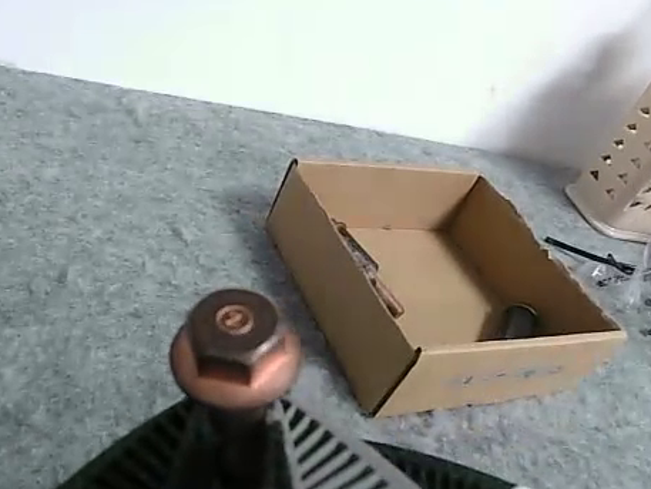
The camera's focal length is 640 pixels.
| distance camera to the box @ <456, 253> | 18.2 in |
| the copper bolt breadth | 0.8 in |
| object width the box @ <456, 253> | 7.1 in |
| distance camera to the copper bolt | 4.0 in |
